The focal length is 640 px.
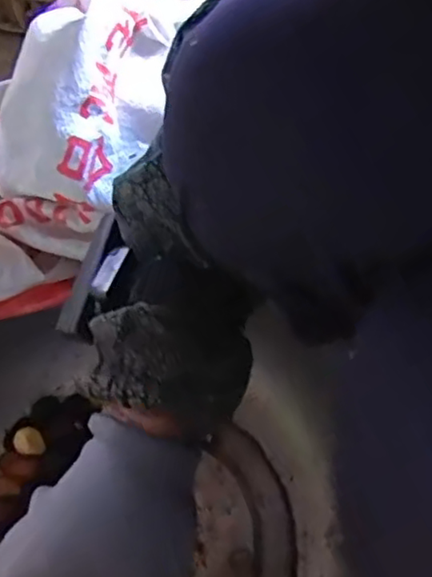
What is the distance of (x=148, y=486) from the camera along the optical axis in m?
0.291

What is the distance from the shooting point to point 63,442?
55.4 centimetres

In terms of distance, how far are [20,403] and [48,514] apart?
297 mm

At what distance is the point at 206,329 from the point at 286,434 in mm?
248

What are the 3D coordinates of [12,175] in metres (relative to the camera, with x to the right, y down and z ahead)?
(-0.132, -0.075, 0.428)

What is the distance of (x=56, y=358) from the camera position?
591 mm

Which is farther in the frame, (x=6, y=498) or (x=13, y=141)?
(x=6, y=498)

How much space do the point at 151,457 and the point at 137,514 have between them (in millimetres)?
22

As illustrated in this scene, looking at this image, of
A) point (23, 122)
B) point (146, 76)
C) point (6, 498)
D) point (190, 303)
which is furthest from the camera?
point (6, 498)

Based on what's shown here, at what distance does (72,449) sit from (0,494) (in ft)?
0.202

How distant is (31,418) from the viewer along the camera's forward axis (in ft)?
1.891

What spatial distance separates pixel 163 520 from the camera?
0.959 ft

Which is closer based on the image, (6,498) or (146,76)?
(146,76)

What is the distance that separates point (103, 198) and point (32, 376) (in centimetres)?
22.2

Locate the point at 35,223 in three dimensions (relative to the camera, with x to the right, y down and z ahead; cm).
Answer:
(-14.0, -5.3, 51.7)

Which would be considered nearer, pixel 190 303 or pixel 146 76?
pixel 190 303

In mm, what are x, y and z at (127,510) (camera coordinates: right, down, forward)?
(-35, 89, 289)

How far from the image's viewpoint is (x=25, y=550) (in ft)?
0.962

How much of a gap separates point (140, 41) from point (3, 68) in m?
0.495

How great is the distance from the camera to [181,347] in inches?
11.63

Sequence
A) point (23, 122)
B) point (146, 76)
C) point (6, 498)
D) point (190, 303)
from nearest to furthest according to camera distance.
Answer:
point (190, 303) → point (23, 122) → point (146, 76) → point (6, 498)

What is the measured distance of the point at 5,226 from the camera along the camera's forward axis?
0.511m

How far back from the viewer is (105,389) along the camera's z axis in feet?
1.003
